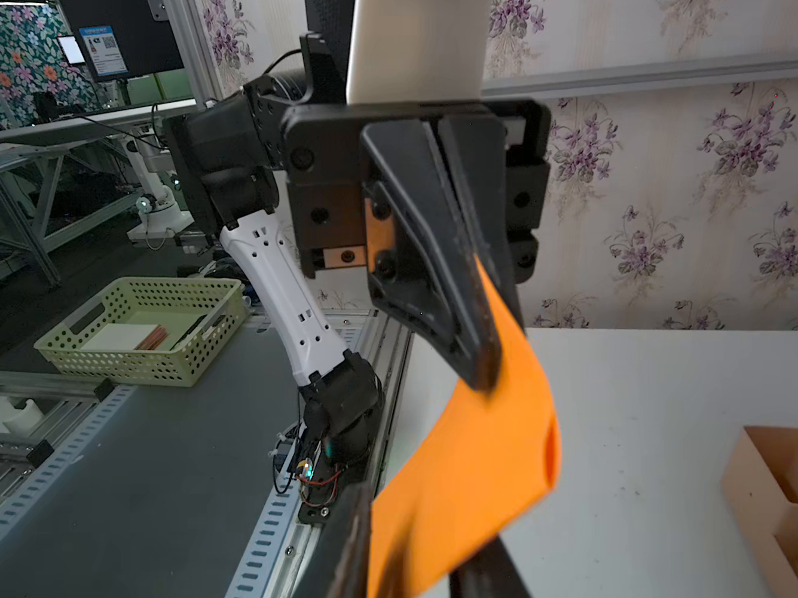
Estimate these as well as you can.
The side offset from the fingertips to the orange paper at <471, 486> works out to 1.3 centimeters right.
